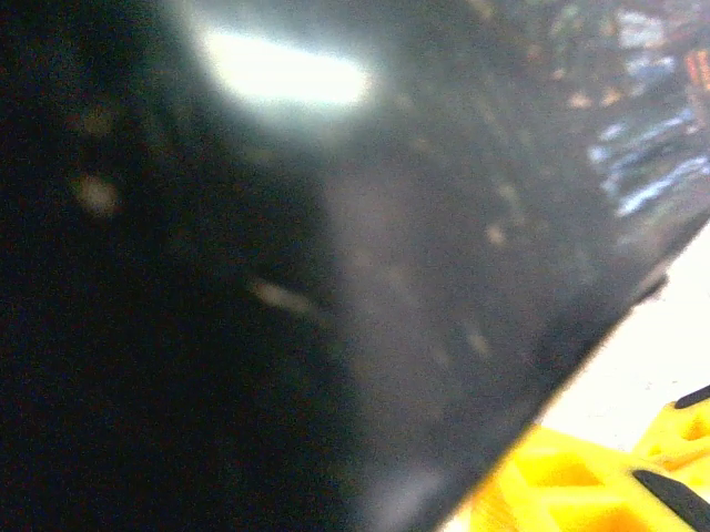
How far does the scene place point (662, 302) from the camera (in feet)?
0.83

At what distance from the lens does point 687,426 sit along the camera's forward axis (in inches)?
5.24

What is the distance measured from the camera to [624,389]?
0.690ft

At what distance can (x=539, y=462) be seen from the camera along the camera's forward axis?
0.07m

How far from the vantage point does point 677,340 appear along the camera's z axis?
0.26 m

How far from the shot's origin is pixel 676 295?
0.878ft

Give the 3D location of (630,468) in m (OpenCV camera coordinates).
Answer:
(0.040, 0.030, 0.064)

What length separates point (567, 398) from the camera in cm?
17.9

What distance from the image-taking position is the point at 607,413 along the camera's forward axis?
7.78 inches

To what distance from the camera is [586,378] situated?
190 millimetres

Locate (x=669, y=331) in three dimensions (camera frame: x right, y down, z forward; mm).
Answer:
(183, 39, 254)

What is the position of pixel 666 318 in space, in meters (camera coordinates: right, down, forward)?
(0.180, 0.031, 0.254)
